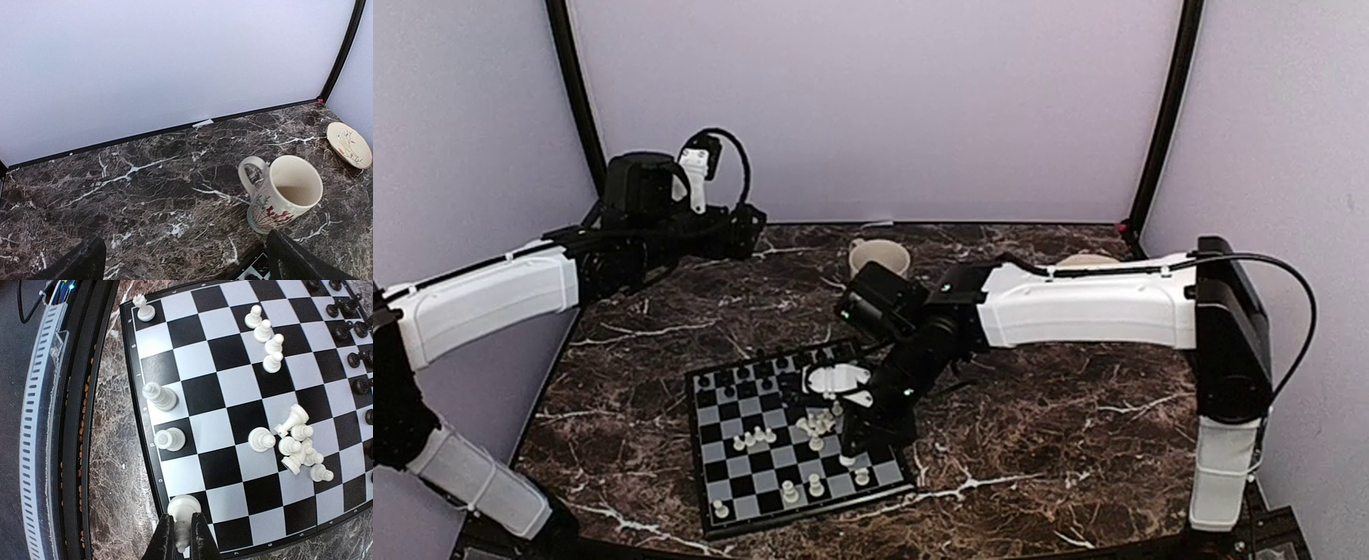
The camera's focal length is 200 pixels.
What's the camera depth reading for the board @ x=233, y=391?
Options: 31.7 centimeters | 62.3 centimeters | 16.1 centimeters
16.1 centimeters
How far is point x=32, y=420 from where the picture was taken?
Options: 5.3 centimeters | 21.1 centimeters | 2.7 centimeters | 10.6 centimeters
21.1 centimeters
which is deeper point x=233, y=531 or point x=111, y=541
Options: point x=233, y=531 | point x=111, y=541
point x=111, y=541
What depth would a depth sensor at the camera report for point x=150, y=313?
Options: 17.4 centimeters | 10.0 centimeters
17.4 centimeters
